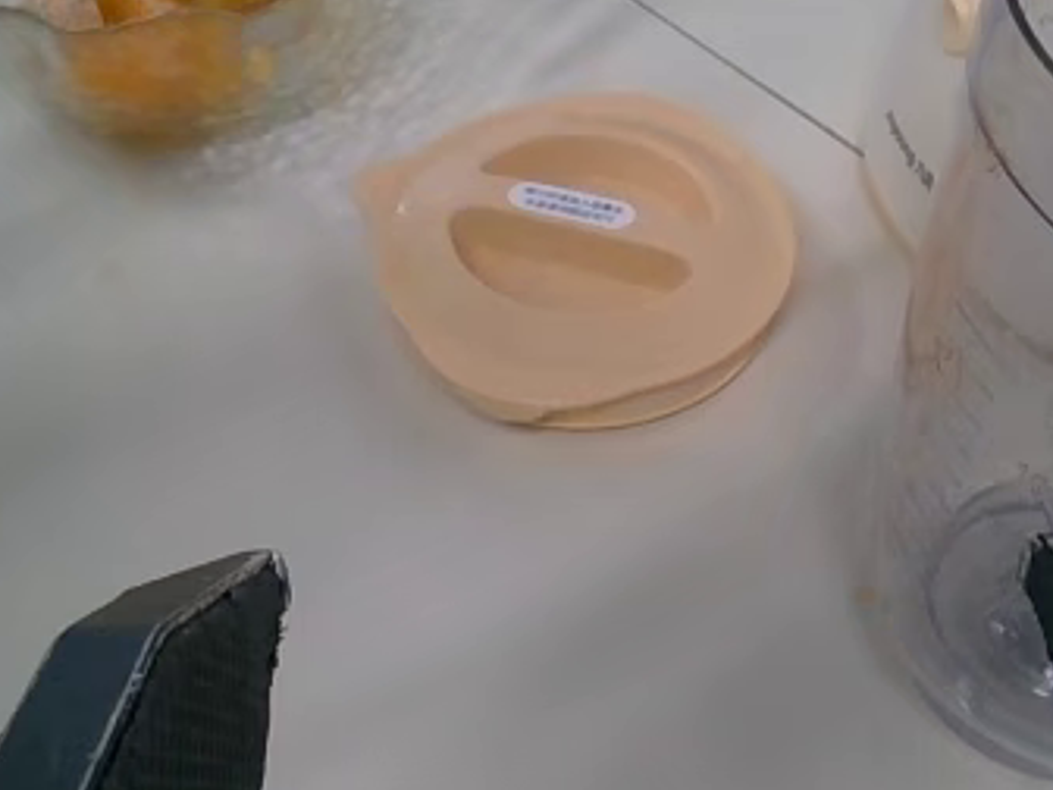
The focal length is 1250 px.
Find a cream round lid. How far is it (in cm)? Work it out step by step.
Location: (587, 252)
Opposite edges: (396, 316), (792, 207)
Size in pixels = √((792 − 396)² + (316 − 207)²) = 411 px
Physical size ≈ 12.8 cm
Depth = focal length × physical size ÷ size in pixels = 1250 × 12.8 ÷ 411 = 38.9 cm
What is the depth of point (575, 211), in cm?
37.6
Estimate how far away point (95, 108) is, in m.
0.415
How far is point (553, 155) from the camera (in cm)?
39.9
